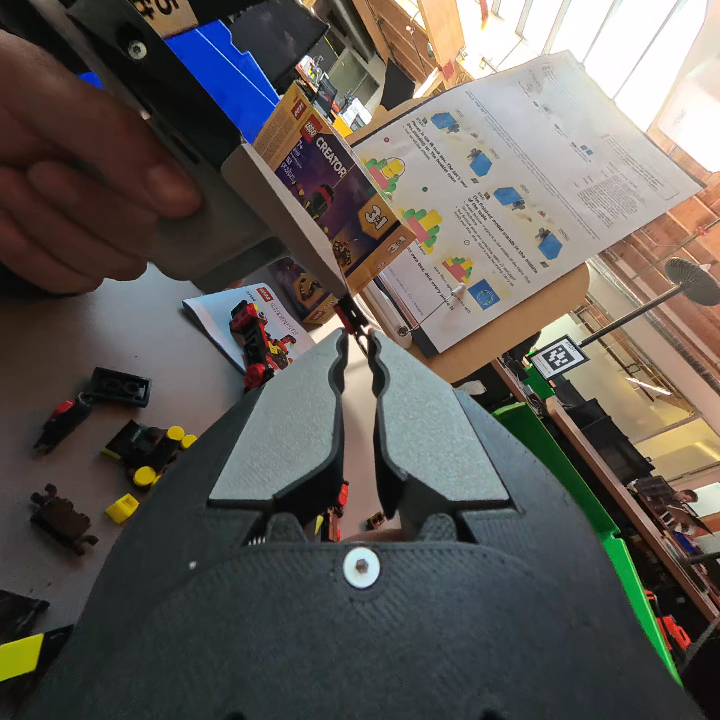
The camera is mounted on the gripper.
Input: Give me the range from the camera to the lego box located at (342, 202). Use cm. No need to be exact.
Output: 28 centimeters.
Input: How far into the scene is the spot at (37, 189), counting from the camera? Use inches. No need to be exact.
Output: 5 inches.
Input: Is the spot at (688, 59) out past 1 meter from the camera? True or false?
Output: True.
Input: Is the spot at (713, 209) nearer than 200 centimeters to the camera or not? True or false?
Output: False.
